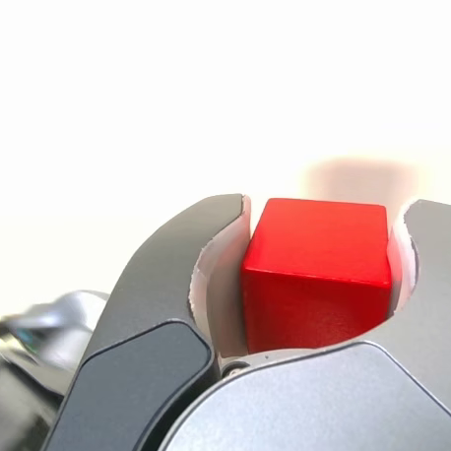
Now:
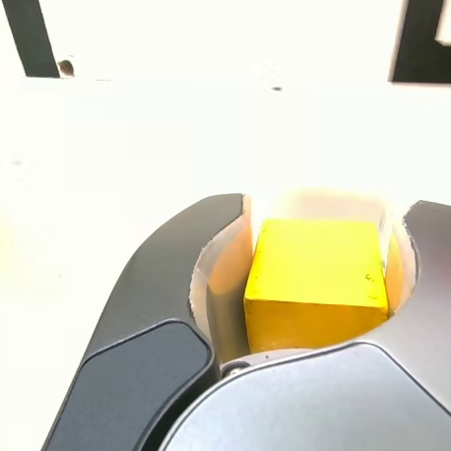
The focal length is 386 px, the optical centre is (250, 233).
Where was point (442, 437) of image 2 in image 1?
on the gripper
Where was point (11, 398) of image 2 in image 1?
out of view
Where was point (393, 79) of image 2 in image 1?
out of view
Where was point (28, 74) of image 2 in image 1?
hidden
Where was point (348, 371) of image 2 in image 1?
on the gripper
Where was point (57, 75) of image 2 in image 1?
hidden
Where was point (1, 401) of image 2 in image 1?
out of view
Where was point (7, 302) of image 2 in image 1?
out of view
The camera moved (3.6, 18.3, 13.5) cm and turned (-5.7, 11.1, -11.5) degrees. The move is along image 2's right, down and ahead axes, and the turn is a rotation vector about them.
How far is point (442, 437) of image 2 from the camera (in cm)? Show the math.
Match in image 1: it moves with the camera, so can't triangulate
Estimated depth ≈ 5.0 cm
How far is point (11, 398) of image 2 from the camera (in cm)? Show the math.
Match in image 1: out of view, so can't triangulate
Estimated depth ≈ 39.5 cm
